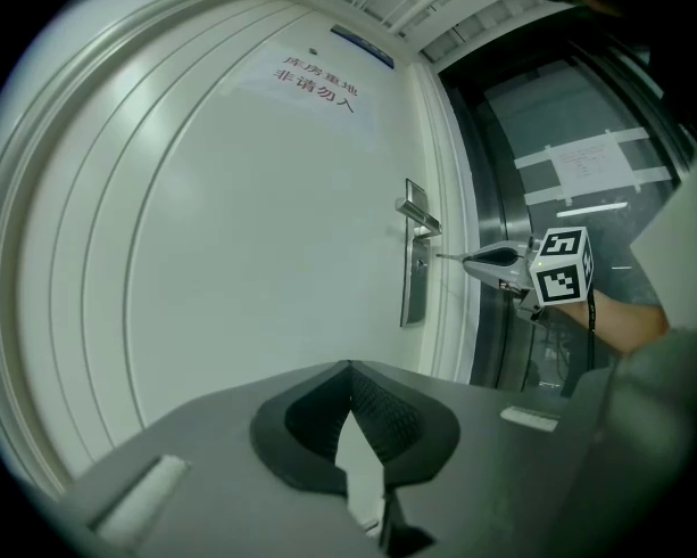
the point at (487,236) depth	19.4 in
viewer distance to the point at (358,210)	11.1 in
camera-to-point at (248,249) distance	7.7 in
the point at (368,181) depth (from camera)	11.7 in
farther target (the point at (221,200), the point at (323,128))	The point at (323,128)
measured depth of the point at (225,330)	7.0 in
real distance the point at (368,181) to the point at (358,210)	2.8 in
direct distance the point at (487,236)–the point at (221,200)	28.4 in
